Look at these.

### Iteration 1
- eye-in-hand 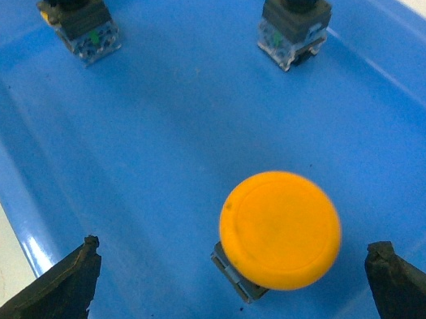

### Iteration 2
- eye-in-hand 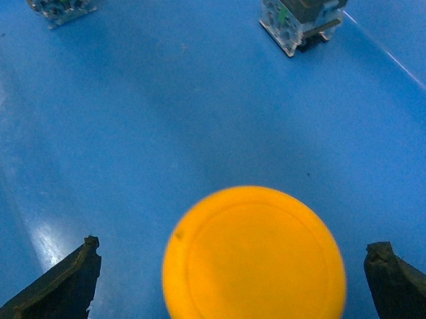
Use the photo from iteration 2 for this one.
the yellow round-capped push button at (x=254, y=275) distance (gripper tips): 4 cm
